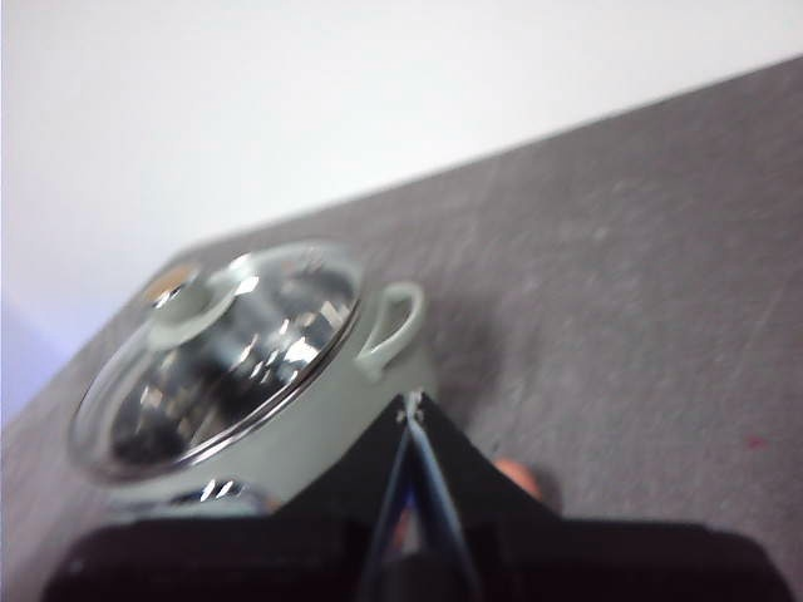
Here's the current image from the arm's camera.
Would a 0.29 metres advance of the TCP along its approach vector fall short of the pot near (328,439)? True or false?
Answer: false
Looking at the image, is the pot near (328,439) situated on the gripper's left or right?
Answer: left
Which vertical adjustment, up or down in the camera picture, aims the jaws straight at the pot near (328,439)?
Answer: down
